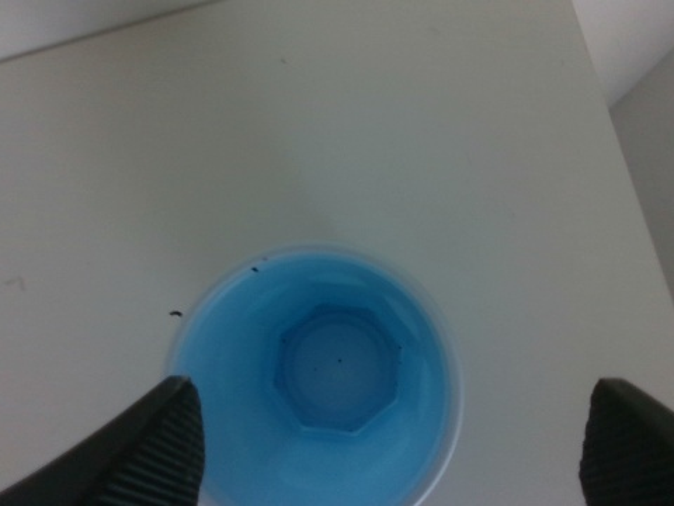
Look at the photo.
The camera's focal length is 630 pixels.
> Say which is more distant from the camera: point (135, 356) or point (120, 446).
Point (135, 356).
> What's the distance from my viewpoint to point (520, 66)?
24.4 cm.
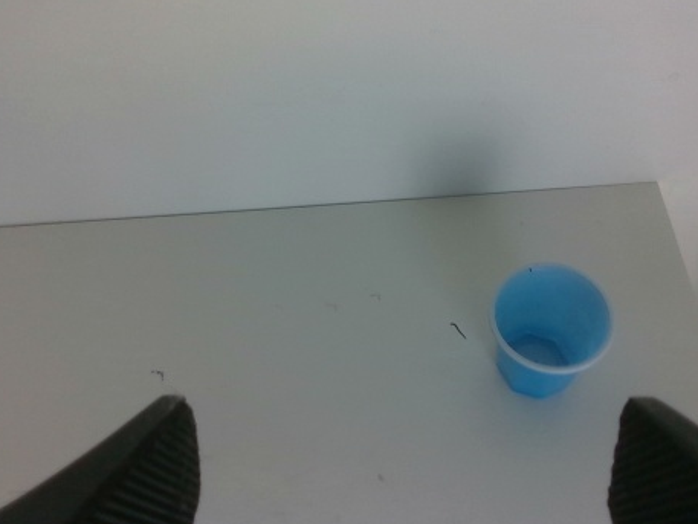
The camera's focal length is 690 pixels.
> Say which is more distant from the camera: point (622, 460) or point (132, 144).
Point (132, 144).
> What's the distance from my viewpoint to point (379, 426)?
45.4 cm.
